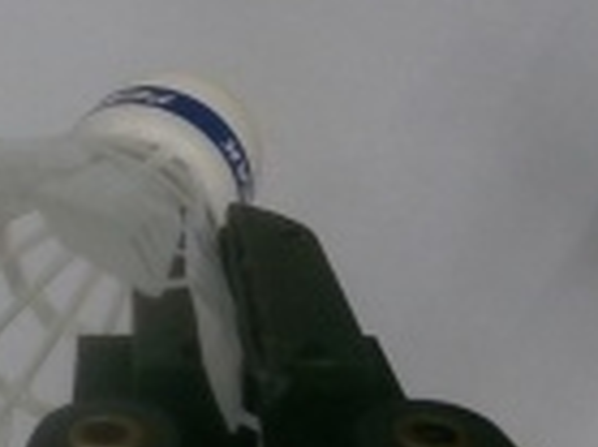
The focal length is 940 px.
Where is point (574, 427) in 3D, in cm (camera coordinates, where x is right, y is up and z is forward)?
(10.7, -8.2, 39.6)

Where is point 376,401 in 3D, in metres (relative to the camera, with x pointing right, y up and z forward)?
(0.006, -0.015, 0.080)

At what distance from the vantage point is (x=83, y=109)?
1.174ft

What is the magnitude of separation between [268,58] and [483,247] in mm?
121

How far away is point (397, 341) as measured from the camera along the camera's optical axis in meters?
0.377

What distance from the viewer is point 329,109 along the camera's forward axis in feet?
1.339

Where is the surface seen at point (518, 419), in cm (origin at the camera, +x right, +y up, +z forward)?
(8.3, -7.7, 38.7)

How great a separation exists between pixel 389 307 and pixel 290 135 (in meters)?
0.081

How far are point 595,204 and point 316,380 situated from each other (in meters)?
0.391

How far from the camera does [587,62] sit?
0.483 metres

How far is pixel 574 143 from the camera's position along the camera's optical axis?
1.503 feet

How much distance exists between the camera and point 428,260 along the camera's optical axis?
399mm

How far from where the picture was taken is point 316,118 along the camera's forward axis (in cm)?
40.3

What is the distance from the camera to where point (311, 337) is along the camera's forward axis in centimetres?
8.6

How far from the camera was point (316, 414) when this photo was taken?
7.9 centimetres
